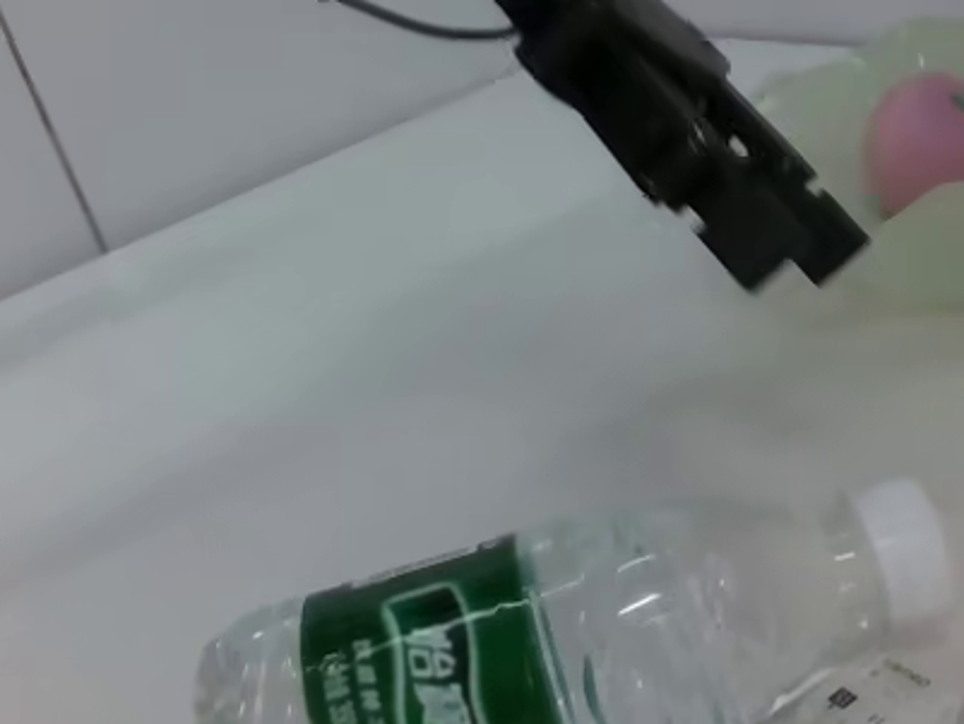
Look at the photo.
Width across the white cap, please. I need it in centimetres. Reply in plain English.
The real width of the white cap is roughly 1.5 cm.
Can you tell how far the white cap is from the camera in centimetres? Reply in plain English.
In camera coordinates, the white cap has a depth of 34.1 cm.
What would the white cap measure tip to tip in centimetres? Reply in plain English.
Measured end to end, the white cap is approximately 3.2 cm.
